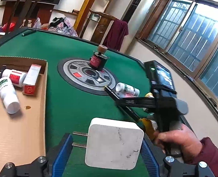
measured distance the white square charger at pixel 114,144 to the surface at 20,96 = 22cm
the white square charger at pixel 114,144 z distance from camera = 9cm
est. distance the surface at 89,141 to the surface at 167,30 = 230cm
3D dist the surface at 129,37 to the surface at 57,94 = 208cm
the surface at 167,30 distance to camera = 181cm
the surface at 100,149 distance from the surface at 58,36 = 73cm
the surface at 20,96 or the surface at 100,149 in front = the surface at 100,149
